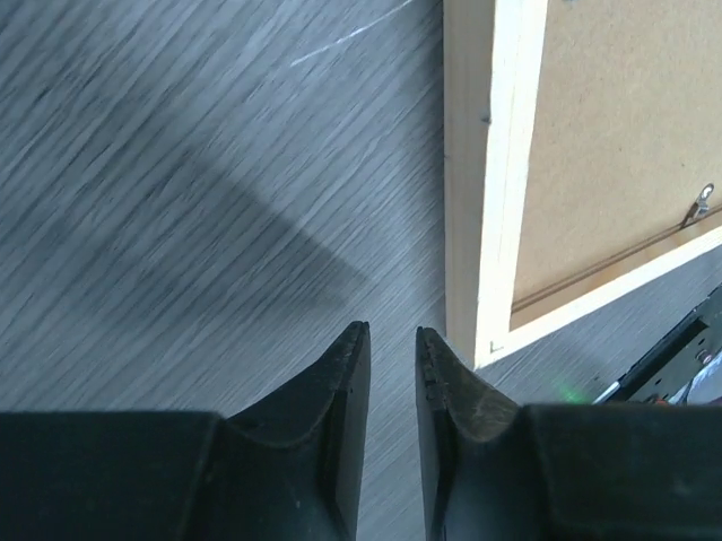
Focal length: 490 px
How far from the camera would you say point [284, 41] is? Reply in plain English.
Estimated at 10.8 centimetres.
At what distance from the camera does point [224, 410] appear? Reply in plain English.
Looks like 16.7 centimetres.
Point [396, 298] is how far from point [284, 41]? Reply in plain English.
About 9.2 centimetres.
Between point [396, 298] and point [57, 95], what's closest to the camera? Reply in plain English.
Point [57, 95] is closer.
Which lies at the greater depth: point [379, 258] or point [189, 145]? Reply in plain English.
Point [379, 258], by depth.
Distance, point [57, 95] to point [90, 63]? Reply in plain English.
Around 0.9 centimetres.
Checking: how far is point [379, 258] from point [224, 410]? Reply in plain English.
About 7.3 centimetres.
